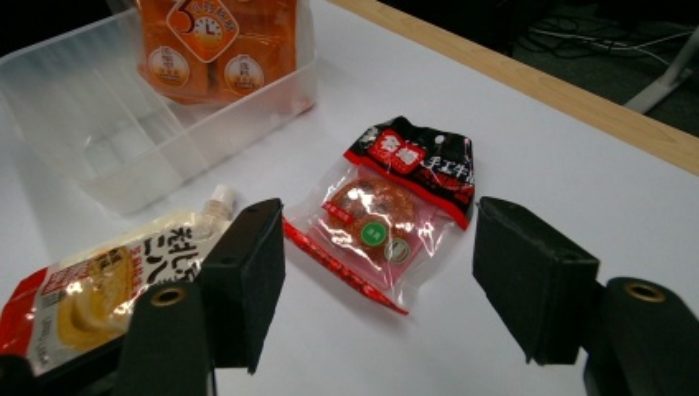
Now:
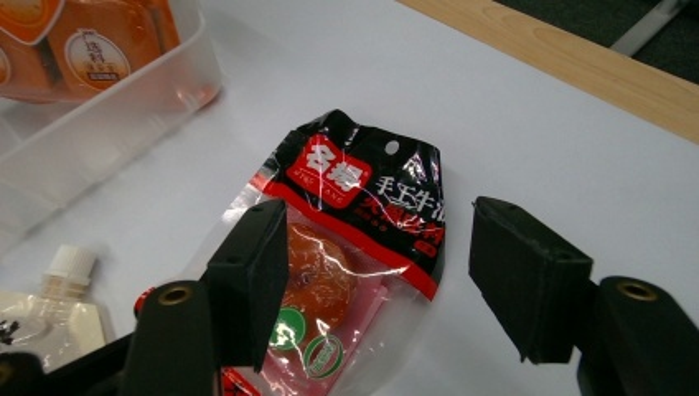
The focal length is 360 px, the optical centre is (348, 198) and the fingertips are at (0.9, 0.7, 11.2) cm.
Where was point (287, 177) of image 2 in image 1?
[368, 154]
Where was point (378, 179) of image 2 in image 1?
[429, 158]
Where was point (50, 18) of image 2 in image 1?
[223, 47]
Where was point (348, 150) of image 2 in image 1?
[409, 141]
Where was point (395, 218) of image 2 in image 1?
[441, 180]
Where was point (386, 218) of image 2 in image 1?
[435, 180]
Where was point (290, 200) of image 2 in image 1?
[372, 166]
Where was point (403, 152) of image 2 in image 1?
[447, 142]
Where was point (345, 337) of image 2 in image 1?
[411, 242]
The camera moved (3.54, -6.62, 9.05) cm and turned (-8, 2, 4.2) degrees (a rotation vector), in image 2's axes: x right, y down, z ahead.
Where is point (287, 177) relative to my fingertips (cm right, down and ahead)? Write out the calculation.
Same point in image 1: (368, 154)
Lens distortion: small
Without the rotation = (368, 154) rotated by (8, -2, -4.2) degrees = (351, 101)
Shift in y = 101 − 177 = -76 px
Pixels from centre = 101 − 198 = -97 px
Depth = (focal length × move down − pixels from centre × move ahead) ÷ shift = (360 × (-6.62) − (-97) × 9.05) ÷ (-76) = (-2383.2 − (-877.85)) ÷ (-76) = -1505.35 ÷ (-76) = 19.8 cm
Right of the camera = (x − centre x) × depth ÷ focal length = (287 − 348) × 19.8 ÷ 360 = -3.4 cm
Down from the camera = (y − centre y) × depth ÷ focal length = (177 − 198) × 19.8 ÷ 360 = -1.2 cm
Offset = (right, down, depth) − fingertips = (-3.4, -1.2, 19.8) − (0.9, 0.7, 11.2) = (-4.3, -1.9, 8.6) cm
Between the fingers? no
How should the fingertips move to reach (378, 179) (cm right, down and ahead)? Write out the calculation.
Same point in image 1: (429, 158)
Lens distortion: small
Without the rotation = (429, 158) rotated by (8, -2, -4.2) degrees = (413, 101)
Shift in y = 101 − 179 = -78 px
Pixels from centre = 101 − 198 = -97 px
Depth = (focal length × move down − pixels from centre × move ahead) ÷ shift = (360 × (-6.62) − (-97) × 9.05) ÷ (-78) = (-2383.2 − (-877.85)) ÷ (-78) = -1505.35 ÷ (-78) = 19.3 cm
Right of the camera = (x − centre x) × depth ÷ focal length = (378 − 348) × 19.3 ÷ 360 = 1.6 cm
Down from the camera = (y − centre y) × depth ÷ focal length = (179 − 198) × 19.3 ÷ 360 = -1.0 cm
Offset = (right, down, depth) − fingertips = (1.6, -1.0, 19.3) − (0.9, 0.7, 11.2) = (0.7, -1.7, 8.1) cm
Between the fingers? no
